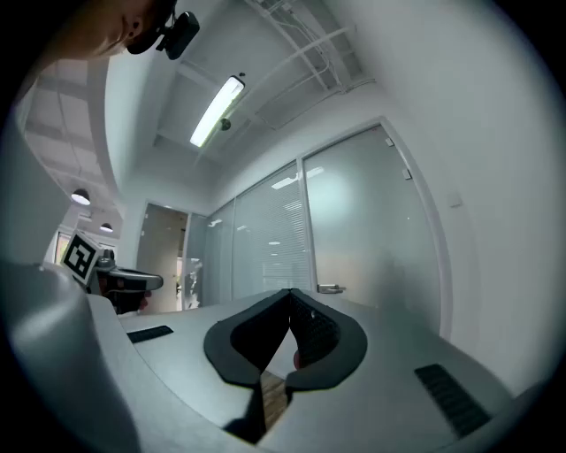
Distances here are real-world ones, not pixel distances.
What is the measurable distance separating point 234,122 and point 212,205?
1.637 metres

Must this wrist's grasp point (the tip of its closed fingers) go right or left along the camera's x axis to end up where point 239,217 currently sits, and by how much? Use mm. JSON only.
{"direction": "left", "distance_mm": 657}

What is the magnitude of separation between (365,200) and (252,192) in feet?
4.674

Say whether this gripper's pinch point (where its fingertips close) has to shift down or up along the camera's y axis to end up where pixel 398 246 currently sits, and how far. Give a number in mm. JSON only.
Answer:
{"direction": "down", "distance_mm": 101}

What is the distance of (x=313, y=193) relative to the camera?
1.251 metres

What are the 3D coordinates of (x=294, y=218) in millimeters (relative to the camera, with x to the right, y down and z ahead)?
(88, -55, 1295)

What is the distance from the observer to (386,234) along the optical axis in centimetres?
80.2

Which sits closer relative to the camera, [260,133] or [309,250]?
[309,250]

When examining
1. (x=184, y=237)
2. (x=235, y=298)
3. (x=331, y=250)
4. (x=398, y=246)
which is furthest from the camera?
(x=184, y=237)

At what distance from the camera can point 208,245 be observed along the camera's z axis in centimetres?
229.5

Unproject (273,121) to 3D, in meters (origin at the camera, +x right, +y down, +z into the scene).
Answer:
(-0.182, -1.637, 1.835)

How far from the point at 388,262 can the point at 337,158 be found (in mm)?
998

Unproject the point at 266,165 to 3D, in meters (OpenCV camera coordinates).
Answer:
(-0.257, -0.820, 1.766)

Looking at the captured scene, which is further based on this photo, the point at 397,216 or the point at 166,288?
the point at 166,288

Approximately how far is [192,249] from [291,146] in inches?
93.90

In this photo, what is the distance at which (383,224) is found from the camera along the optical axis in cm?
83.1

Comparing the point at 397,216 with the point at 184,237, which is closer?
the point at 397,216

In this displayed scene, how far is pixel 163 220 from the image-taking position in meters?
1.897

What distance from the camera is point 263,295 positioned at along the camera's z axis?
51.61 inches

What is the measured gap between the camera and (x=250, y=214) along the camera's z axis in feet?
5.656

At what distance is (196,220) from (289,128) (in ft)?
7.556

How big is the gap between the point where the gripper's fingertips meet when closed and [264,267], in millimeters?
1345

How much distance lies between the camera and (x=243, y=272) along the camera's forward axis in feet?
5.131

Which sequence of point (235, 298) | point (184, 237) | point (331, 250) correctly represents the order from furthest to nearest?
point (184, 237) → point (235, 298) → point (331, 250)

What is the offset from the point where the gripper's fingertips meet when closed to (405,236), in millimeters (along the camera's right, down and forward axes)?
(817, 35, 611)

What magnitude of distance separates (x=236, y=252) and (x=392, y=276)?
5.615 feet

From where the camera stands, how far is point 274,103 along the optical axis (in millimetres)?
1645
